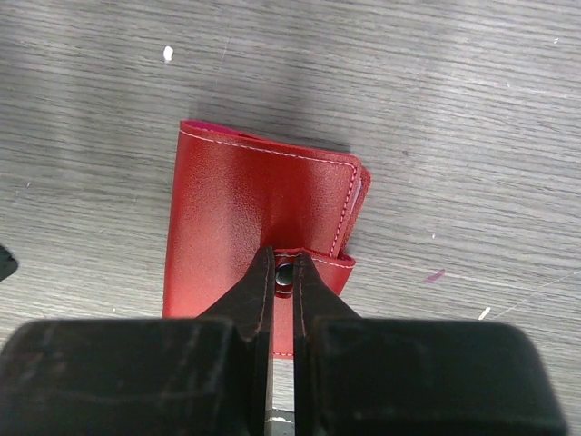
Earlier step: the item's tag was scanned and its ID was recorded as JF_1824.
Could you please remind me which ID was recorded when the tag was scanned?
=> JF_1824
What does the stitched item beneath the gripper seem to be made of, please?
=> Leather or imitation leather
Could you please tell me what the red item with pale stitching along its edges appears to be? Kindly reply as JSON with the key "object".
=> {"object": "wallet or card holder"}
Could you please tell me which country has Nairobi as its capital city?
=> Kenya
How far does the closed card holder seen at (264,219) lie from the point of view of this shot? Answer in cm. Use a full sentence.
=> The picture puts the closed card holder seen at (264,219) at a depth of 14.3 cm.
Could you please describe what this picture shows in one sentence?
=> A dark two-fingered gripper is positioned over a red, leather-like wallet or card holder with pale stitching, lying on a grey wood-grain surface with a few small marks on it.
